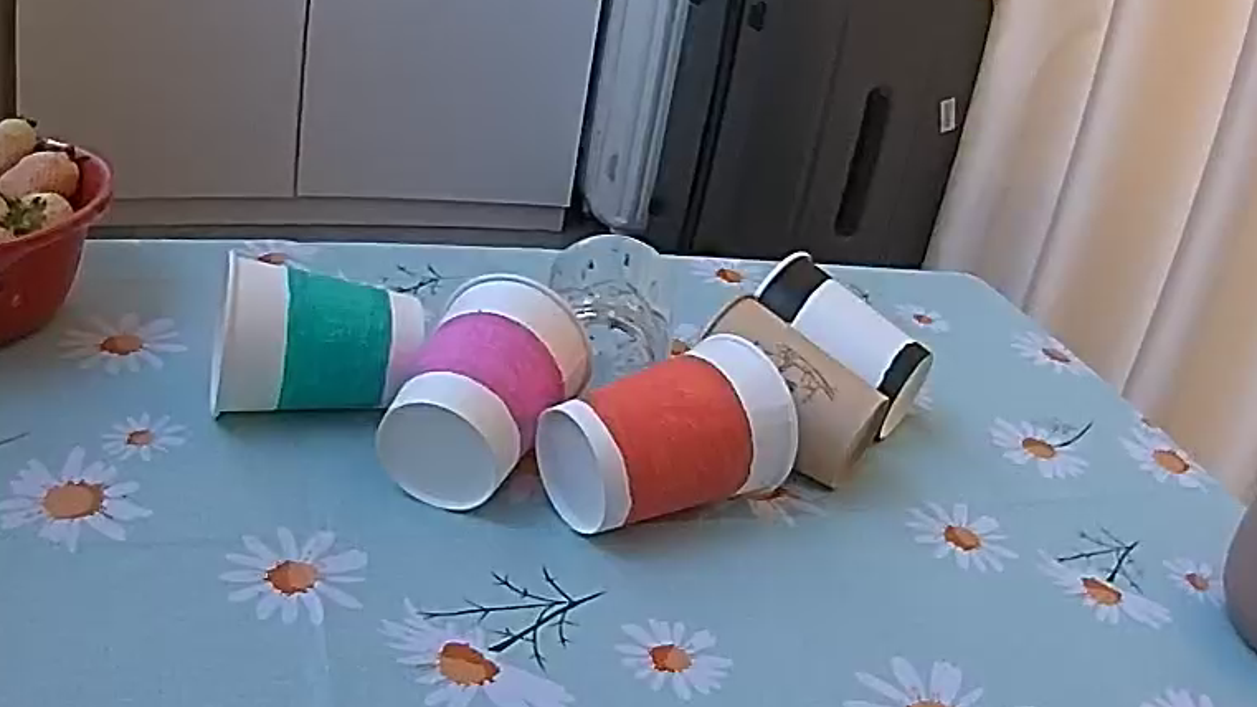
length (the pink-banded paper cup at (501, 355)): 10.7 cm
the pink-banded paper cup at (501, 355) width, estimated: 5.9 cm
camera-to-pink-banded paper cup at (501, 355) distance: 42.0 cm
